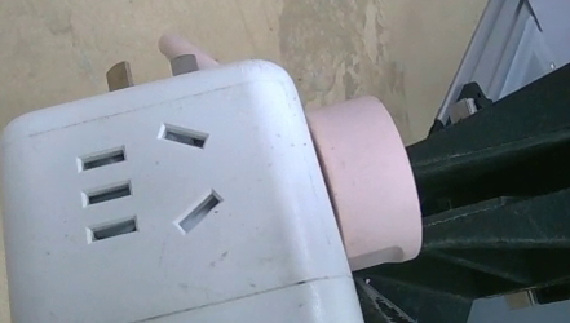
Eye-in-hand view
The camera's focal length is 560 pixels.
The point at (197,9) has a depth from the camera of 334 mm.
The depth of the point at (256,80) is 103 mm.
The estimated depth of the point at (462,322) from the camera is 473 mm.
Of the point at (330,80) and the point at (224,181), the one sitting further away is the point at (330,80).
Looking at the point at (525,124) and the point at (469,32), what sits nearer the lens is the point at (525,124).
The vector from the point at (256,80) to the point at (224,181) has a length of 21 mm.
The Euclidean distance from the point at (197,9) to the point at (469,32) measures 346 mm.
